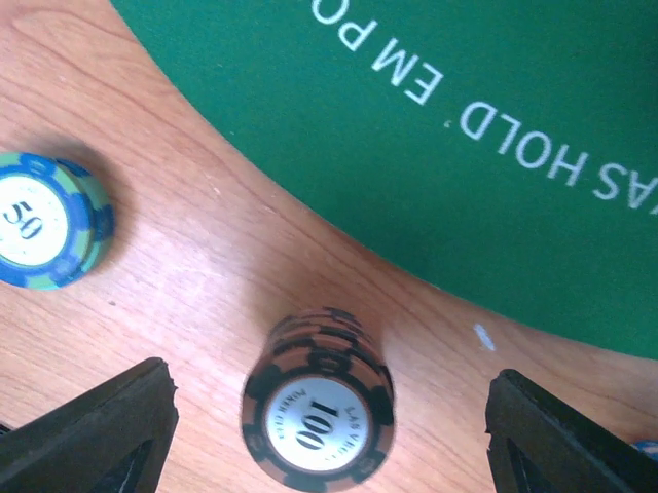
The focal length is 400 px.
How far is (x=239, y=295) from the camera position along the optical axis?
0.13 m

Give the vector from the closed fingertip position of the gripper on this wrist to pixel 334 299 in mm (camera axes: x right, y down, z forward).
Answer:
(1, -17, 33)

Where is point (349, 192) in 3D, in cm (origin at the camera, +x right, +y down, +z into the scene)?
(0.6, -1.6, 12.1)

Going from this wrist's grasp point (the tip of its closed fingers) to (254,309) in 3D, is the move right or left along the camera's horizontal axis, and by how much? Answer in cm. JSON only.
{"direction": "left", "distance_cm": 2.5}

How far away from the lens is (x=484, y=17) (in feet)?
0.36

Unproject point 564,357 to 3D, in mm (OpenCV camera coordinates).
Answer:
(75, 36, 127)

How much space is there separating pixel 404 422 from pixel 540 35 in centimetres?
12.4

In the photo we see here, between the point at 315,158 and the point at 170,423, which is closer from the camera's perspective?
the point at 170,423

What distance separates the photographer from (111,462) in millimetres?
70

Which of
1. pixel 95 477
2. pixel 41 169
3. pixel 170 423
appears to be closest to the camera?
pixel 95 477

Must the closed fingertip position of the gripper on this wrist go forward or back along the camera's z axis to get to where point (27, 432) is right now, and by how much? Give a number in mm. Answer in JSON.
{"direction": "back", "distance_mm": 37}

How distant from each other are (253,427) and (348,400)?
0.085ft

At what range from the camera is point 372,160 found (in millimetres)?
119

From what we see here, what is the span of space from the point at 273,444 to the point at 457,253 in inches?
2.93

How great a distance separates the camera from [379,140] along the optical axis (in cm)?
11.8

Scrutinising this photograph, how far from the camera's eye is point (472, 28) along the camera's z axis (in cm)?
11.2

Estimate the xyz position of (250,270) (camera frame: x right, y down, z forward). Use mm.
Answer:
(-25, 8, 129)

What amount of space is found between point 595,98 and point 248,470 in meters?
0.16

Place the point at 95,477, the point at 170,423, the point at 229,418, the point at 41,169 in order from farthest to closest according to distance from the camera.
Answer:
the point at 229,418 → the point at 41,169 → the point at 170,423 → the point at 95,477

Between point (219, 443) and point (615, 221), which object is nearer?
point (615, 221)

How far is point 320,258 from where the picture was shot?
0.415 feet

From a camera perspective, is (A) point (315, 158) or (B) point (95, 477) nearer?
(B) point (95, 477)

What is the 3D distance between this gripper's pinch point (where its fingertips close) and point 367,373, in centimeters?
0.9

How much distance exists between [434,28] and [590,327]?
0.330 ft

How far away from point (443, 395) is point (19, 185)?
0.14 metres

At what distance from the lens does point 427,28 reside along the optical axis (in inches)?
4.43

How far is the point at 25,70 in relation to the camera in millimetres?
123
